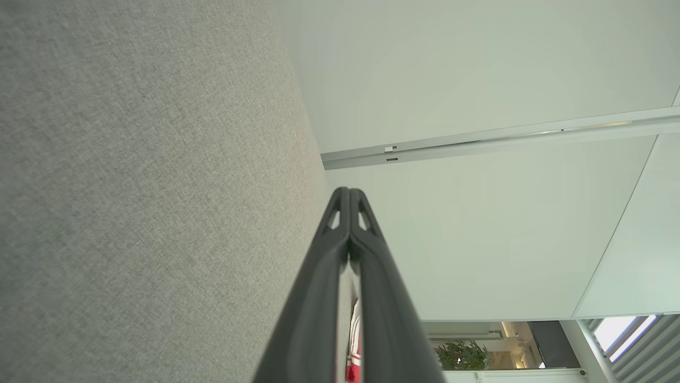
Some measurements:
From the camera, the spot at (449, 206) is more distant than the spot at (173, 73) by seventy centimetres.
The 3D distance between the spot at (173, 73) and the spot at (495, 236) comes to one hundred three centimetres.
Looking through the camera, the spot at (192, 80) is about eighteen centimetres away.
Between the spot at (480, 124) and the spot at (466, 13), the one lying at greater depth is the spot at (480, 124).
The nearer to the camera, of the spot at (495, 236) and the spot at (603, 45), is the spot at (603, 45).
